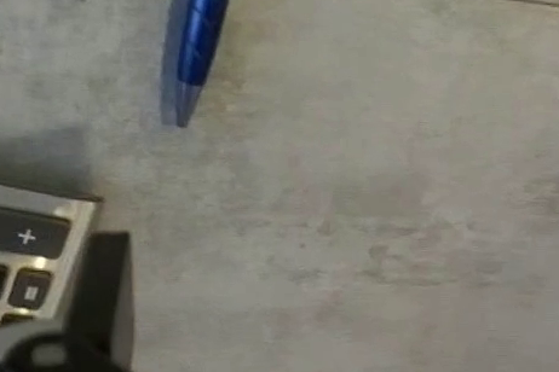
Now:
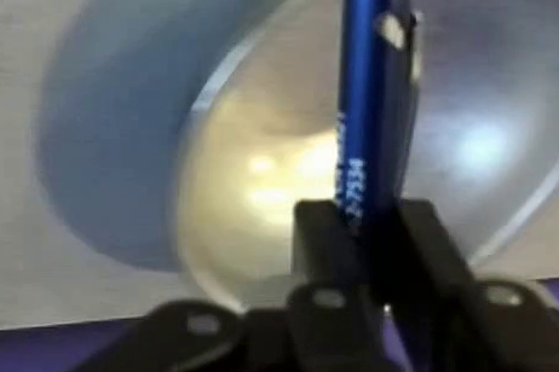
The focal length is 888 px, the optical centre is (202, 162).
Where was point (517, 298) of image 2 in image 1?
on the gripper
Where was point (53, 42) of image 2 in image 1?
out of view
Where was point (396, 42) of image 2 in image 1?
moved
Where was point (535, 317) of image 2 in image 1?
on the gripper
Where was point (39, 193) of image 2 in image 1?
out of view
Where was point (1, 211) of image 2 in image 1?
out of view
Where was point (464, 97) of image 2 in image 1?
out of view
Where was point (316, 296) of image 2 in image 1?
on the gripper
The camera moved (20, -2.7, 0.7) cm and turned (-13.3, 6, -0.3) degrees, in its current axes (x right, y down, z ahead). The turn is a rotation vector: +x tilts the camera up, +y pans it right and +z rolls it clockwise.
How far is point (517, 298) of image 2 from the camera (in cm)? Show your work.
Same point in image 1: it moves with the camera, so can't triangulate
Depth ≈ 12.6 cm
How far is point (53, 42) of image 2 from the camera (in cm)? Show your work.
Same point in image 1: out of view, so can't triangulate
Depth ≈ 34.9 cm
